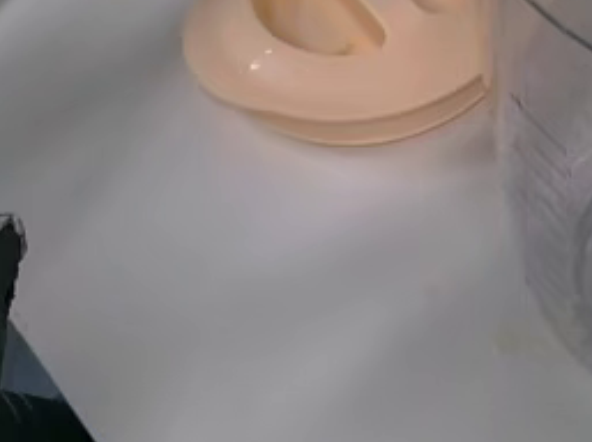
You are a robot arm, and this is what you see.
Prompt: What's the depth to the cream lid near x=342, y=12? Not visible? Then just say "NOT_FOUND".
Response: Somewhere near 327 millimeters.

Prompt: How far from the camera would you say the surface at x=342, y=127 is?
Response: Approximately 317 millimeters.

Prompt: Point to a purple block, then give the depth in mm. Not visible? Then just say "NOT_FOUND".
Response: NOT_FOUND

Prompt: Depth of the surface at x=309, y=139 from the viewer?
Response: The camera is 323 millimeters from the surface at x=309, y=139.

